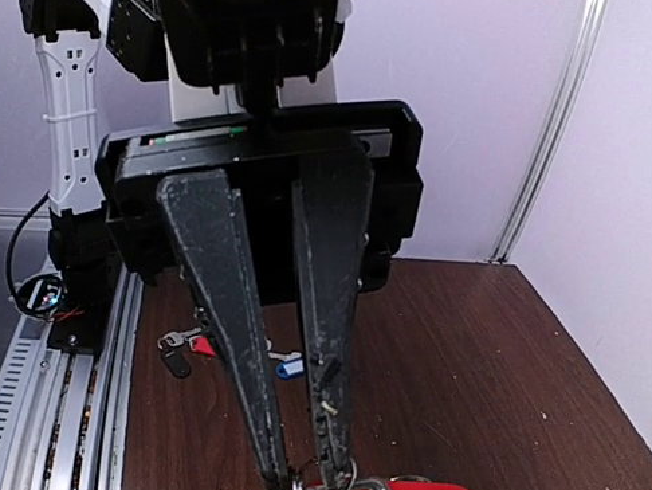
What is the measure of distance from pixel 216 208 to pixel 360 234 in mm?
36

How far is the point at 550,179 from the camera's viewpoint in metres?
0.81

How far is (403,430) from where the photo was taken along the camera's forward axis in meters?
0.49

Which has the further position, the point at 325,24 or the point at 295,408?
the point at 295,408

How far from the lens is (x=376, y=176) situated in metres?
0.15

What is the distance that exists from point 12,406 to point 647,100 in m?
0.96

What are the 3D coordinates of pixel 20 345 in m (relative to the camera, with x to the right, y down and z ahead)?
(-0.360, 0.116, 0.445)

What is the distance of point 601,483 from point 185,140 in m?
0.62

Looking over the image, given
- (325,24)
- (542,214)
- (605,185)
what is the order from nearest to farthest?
(325,24), (605,185), (542,214)

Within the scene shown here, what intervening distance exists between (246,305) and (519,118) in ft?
2.67

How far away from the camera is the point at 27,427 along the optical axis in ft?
1.20

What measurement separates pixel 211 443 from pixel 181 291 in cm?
24.3

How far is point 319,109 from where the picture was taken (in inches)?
5.41

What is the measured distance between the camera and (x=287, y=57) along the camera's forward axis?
0.09 metres

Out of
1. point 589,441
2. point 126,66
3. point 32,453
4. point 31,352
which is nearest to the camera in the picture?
point 126,66

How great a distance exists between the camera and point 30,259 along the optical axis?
1.888 ft

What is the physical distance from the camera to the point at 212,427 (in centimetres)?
43.4

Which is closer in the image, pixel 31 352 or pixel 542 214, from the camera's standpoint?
pixel 31 352

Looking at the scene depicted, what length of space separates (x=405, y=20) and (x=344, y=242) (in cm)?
64.3

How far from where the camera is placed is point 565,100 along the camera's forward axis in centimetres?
74.8

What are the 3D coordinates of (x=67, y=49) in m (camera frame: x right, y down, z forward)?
(-0.247, -0.196, 0.367)

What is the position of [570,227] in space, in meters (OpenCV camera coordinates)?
(0.448, -0.036, 0.754)

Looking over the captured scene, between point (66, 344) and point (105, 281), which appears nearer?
point (66, 344)
